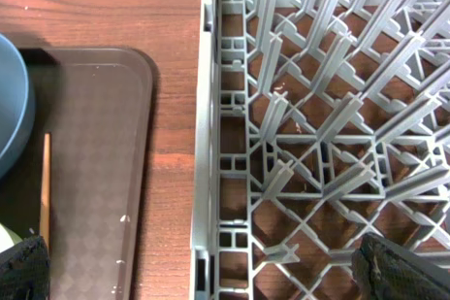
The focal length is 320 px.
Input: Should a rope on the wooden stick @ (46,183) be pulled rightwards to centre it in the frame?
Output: yes
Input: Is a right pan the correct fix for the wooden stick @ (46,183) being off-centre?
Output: no
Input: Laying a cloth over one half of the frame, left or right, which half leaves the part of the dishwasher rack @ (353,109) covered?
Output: right
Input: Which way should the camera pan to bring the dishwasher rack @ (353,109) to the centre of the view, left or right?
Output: right
